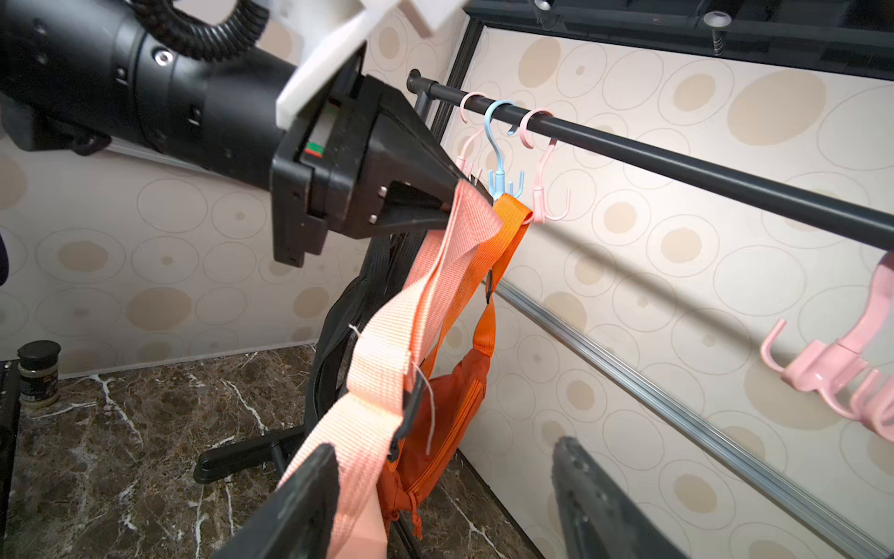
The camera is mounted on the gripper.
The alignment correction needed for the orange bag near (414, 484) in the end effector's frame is 4 centimeters to the left and 33 centimeters down.
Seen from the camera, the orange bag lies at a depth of 42 centimeters.
